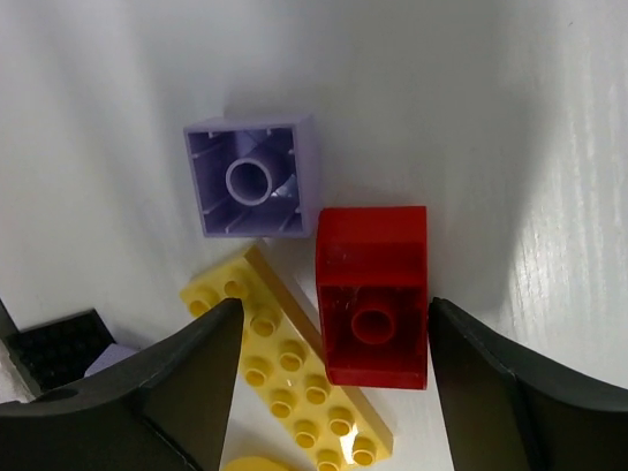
Query: Which direction should a lid resting on the red brick at column 371, row 296 be shifted in the image to cover the lilac brick at column 251, row 177 instead, right or left?
Result: left
Query: Were the wrist camera rolled upside down about its lens axis, would the lilac brick at column 251, row 177 show up to the left or right of the red brick at column 371, row 296?
Result: right
